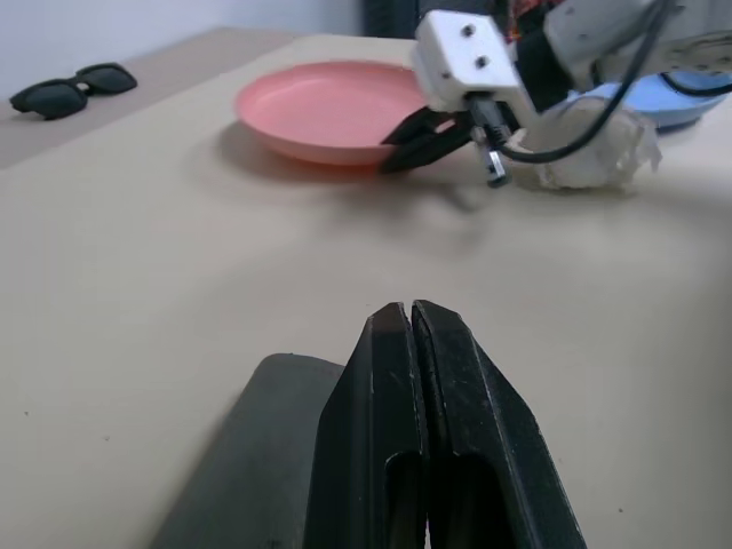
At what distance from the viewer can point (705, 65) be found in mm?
261

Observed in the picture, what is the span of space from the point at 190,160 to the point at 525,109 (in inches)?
10.56

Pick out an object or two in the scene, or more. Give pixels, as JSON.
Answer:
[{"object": "crumpled whitish wad", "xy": [590, 149]}]

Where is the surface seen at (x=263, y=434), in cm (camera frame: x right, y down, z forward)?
(-3.7, 5.6, 16.0)

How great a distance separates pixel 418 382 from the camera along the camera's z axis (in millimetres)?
69

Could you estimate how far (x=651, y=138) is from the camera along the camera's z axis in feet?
0.97

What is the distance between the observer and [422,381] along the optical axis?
2.77 inches

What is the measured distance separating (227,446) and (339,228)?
0.544 feet

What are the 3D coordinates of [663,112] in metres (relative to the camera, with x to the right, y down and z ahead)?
(0.239, -0.132, 0.357)

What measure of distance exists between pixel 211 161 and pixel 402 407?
1.175ft

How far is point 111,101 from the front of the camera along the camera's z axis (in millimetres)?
518

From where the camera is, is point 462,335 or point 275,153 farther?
point 275,153

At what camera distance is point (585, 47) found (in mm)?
263

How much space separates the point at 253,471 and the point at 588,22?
29.0cm

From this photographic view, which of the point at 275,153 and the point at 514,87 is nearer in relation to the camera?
the point at 514,87

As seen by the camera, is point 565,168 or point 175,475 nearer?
point 175,475

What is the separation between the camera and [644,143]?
29.4cm

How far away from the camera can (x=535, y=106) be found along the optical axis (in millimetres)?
297
